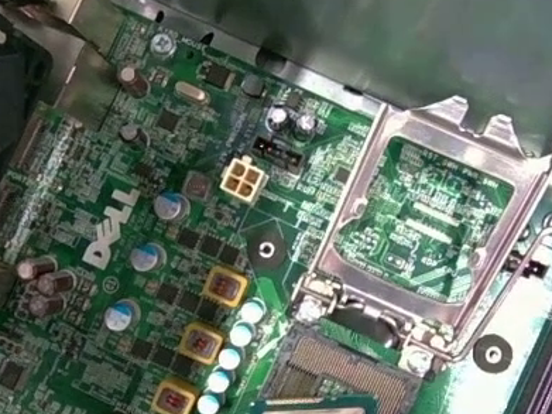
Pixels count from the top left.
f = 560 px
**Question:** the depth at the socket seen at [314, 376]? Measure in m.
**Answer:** Roughly 0.165 m from the viewpoint.

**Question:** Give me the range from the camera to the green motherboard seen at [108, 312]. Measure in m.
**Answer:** 0.163 m, roughly.

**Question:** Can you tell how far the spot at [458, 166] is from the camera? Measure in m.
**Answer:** Looks like 0.171 m.

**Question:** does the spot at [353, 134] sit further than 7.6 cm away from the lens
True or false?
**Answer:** True.

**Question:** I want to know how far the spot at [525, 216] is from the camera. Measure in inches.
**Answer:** It's 5.7 in away.

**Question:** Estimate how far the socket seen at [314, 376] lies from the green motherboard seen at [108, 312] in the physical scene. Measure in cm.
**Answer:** Looks like 6.4 cm.

